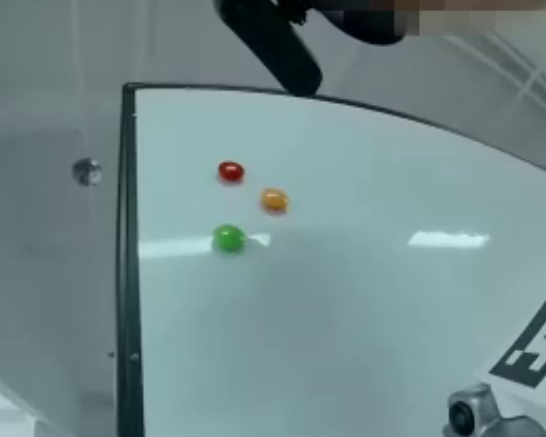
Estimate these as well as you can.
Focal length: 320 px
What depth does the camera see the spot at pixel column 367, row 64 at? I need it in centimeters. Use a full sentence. The estimated depth of the spot at pixel column 367, row 64 from the camera is 261.0 cm.
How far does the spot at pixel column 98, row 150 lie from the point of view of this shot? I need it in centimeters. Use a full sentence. The spot at pixel column 98, row 150 is at a depth of 222.5 cm.
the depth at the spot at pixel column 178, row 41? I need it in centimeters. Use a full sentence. The distance from the camera to the spot at pixel column 178, row 41 is 211.3 cm.
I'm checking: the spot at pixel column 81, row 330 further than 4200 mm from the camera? no
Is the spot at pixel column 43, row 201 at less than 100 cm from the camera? no
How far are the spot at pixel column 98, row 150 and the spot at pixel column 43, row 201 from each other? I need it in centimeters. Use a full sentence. From the spot at pixel column 98, row 150 to the spot at pixel column 43, row 201 it is 73.4 cm.
